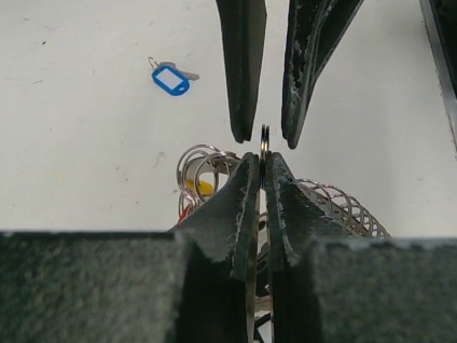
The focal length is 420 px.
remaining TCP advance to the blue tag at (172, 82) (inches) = 8
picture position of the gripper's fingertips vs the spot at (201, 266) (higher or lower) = higher
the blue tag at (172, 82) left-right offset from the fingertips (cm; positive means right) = -9
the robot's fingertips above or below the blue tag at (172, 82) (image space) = below
